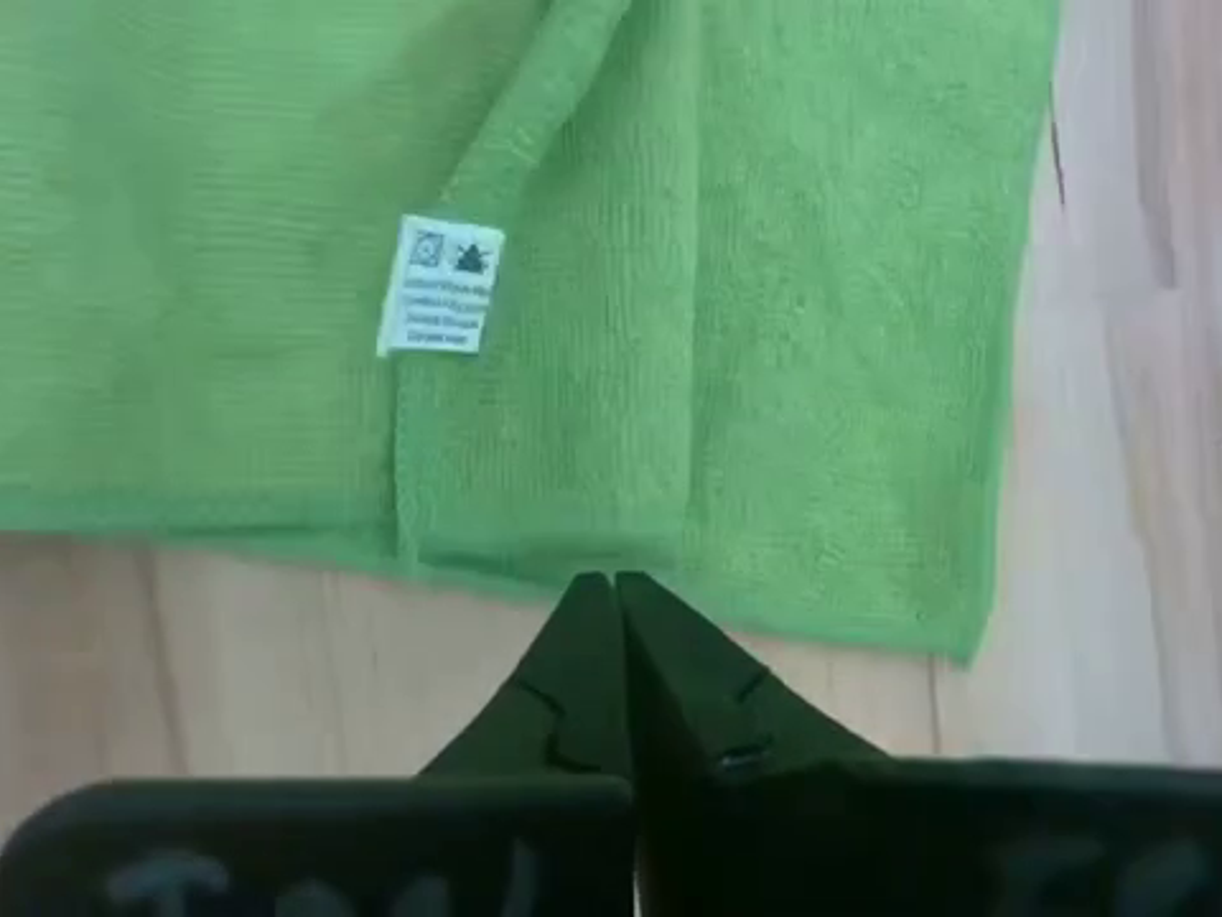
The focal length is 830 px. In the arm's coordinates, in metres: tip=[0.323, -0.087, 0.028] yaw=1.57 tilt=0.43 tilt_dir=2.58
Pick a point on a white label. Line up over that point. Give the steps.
White label: at (449, 253)
Spot straight below the gripper: (533, 569)
Error right in the picture ≈ -0.015 m
Error up in the picture ≈ 0.054 m
Picture right, in the arm's axes = (cos(yaw), sin(yaw)) = (cos(1.57), sin(1.57)) = (0.001, 1.000)
Picture up, in the arm's axes = (-sin(yaw), cos(yaw)) = (-1.000, 0.001)
Move = error right × picture right + error up × picture up = -0.015 × (0.001, 1.000) + 0.054 × (-1.000, 0.001) = (-0.054, -0.015) m
Target = tip + move = (0.323, -0.087) + (-0.054, -0.015) = (0.269, -0.102) m
Length of the move = √((-0.054)² + (-0.015)²) = 0.056 m
Lined up to begin with (within 0.02 m)? 0.056 ≥ 0.02, so no
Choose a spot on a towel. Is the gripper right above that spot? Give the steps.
Towel: at (742, 164)
Spot straight below the gripper: (533, 569)
Error right in the picture ≈ 0.041 m
Error up in the picture ≈ 0.075 m
Picture right, in the arm's axes = (cos(yaw), sin(yaw)) = (cos(1.57), sin(1.57)) = (0.001, 1.000)
Picture up, in the arm's axes = (-sin(yaw), cos(yaw)) = (-1.000, 0.001)
Move = error right × picture right + error up × picture up = 0.041 × (0.001, 1.000) + 0.075 × (-1.000, 0.001) = (-0.075, 0.041) m
Target = tip + move = (0.323, -0.087) + (-0.075, 0.041) = (0.248, -0.046) m
Length of the move = √((-0.075)² + 0.041²) = 0.085 m
Lined up (within 0.02 m)? 0.085 ≥ 0.02, so no
